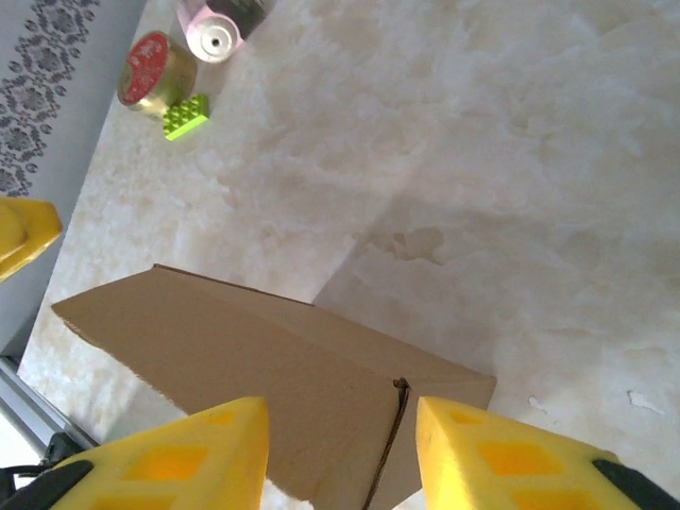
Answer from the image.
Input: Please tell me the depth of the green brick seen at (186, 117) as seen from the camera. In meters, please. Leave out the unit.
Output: 0.469
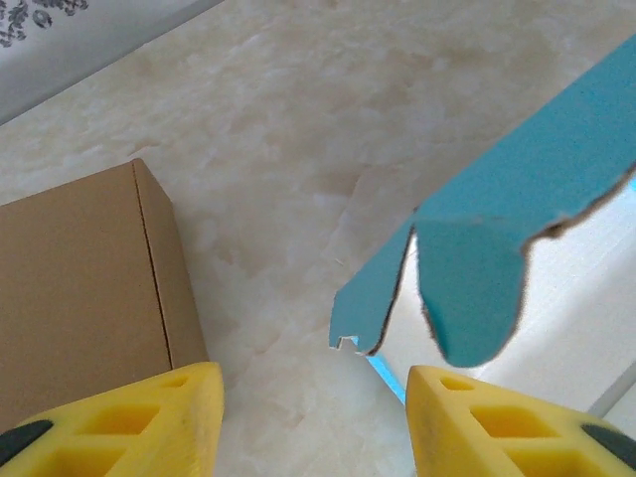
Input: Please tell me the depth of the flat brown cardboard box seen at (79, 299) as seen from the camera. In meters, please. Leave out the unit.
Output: 0.204
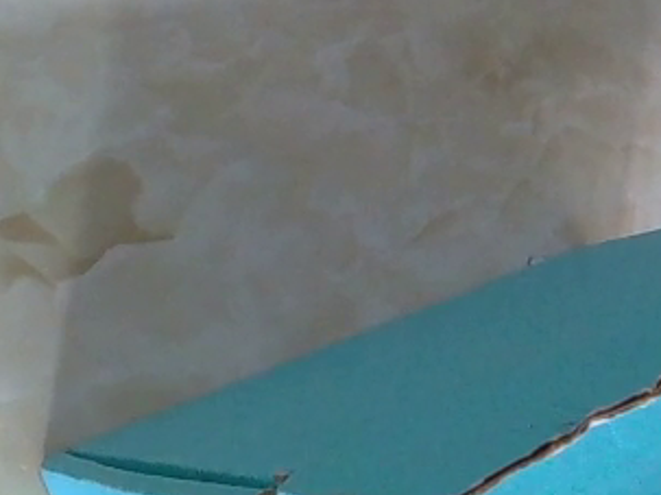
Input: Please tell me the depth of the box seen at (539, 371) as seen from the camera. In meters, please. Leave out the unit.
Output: 0.149
